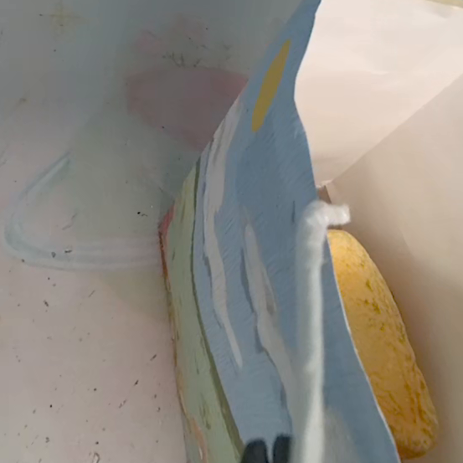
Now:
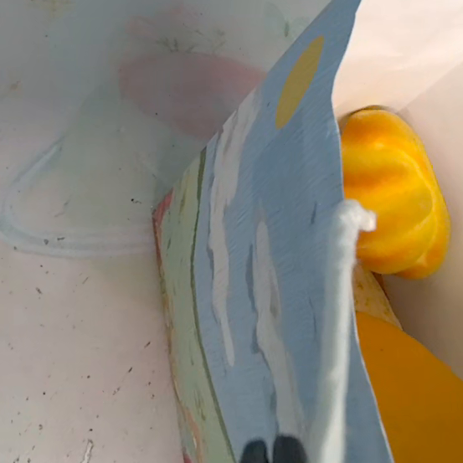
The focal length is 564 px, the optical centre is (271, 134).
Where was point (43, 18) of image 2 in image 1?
[52, 33]
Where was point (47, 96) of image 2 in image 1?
[55, 110]
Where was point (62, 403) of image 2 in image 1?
[68, 416]
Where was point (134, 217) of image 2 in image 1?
[140, 230]
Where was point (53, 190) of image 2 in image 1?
[60, 203]
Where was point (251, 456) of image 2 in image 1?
on the gripper
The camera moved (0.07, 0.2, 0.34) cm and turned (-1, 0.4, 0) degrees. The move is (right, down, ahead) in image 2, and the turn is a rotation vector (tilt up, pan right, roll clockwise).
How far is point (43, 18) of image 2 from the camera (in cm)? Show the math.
Match in image 1: (52, 33)
Lens distortion: small, but non-square pixels can throw off triangulation
Depth ≈ 42.9 cm
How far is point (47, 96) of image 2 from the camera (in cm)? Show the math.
Match in image 1: (55, 110)
Lens distortion: small
Corrected for the turn = (55, 110) rotated by (1, -0.4, 0) degrees = (50, 100)
Shift in y = 100 − 96 = 4 px, too small to triangulate
Depth ≈ 40.4 cm
